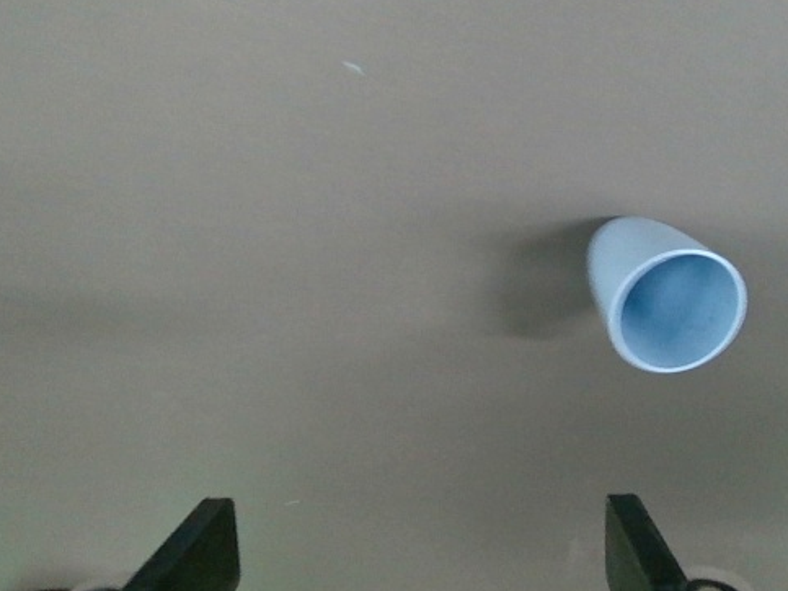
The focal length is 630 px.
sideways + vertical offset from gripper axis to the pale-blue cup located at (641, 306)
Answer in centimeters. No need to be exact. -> right by 13 and up by 3
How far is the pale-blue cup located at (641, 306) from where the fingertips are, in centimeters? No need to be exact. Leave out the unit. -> 31
